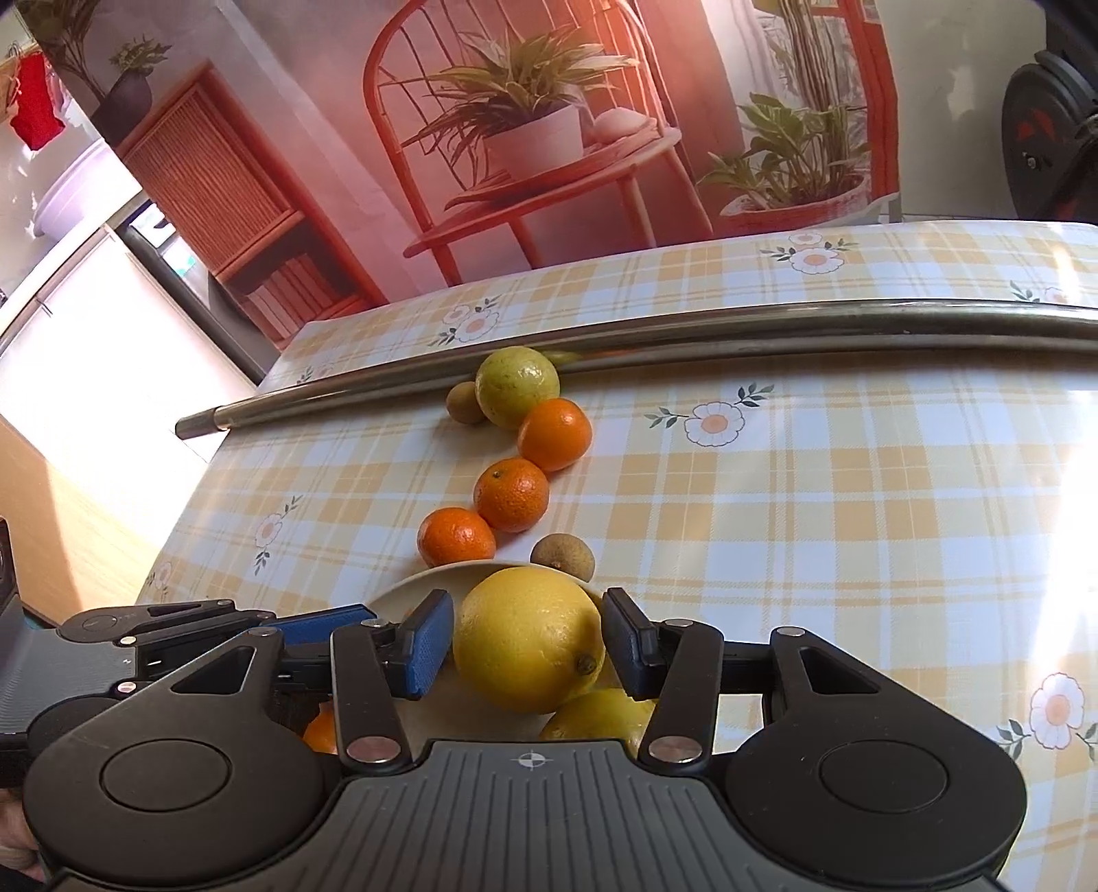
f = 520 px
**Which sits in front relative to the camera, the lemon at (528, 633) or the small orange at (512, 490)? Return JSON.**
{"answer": "lemon"}

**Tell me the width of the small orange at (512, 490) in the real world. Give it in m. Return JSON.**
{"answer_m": 0.035}

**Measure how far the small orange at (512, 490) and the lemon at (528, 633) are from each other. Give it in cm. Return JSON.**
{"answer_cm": 11.5}

